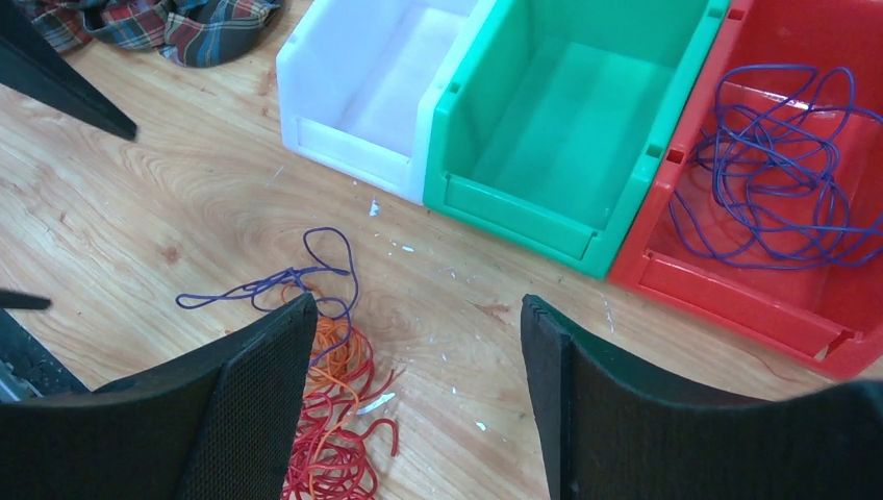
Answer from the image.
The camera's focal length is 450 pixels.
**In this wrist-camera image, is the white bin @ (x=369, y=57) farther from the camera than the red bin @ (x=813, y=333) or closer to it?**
farther

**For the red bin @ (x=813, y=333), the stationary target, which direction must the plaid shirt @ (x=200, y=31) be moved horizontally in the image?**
right

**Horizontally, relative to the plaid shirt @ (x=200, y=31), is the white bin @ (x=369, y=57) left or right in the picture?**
right

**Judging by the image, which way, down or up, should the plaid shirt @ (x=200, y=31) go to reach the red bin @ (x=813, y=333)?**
down

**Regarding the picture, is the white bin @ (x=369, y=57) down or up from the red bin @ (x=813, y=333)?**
up

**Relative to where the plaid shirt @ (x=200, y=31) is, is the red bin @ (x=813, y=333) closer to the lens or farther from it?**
closer

